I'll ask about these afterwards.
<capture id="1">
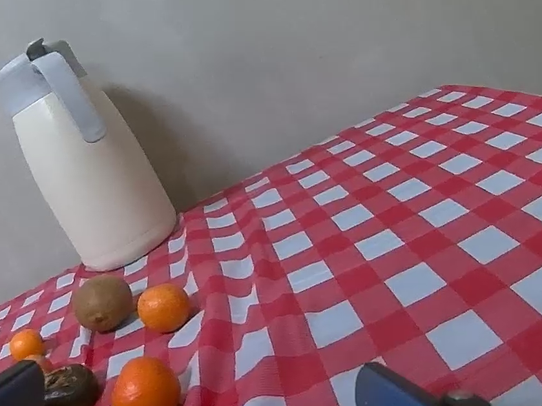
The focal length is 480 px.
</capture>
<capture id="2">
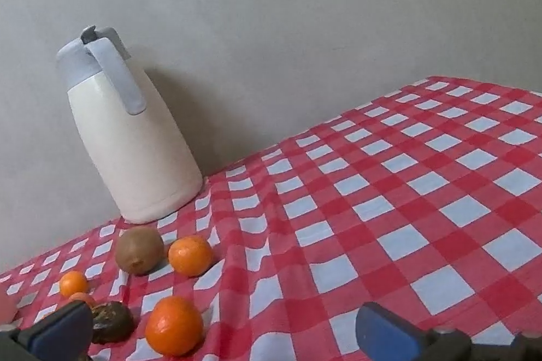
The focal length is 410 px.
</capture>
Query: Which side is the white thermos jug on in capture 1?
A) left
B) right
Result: A
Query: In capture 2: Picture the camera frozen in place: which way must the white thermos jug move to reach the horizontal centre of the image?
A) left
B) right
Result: B
